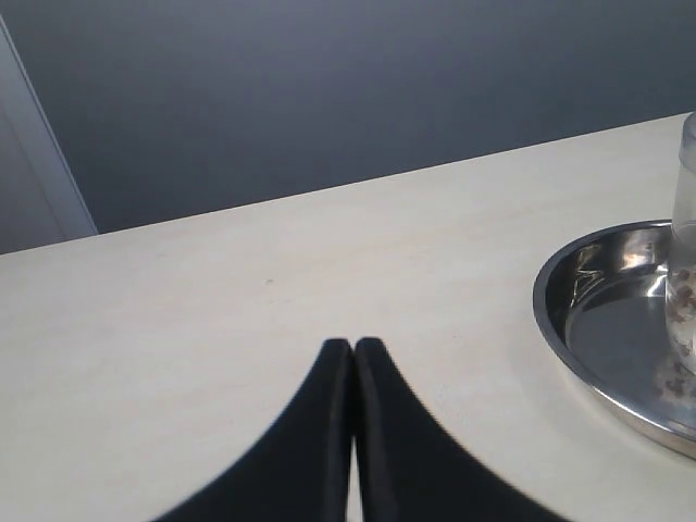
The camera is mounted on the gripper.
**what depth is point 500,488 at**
About 63 millimetres

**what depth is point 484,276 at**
About 467 millimetres

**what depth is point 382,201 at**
About 621 millimetres

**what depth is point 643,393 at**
About 343 millimetres

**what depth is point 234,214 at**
About 648 millimetres

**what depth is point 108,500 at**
About 329 millimetres

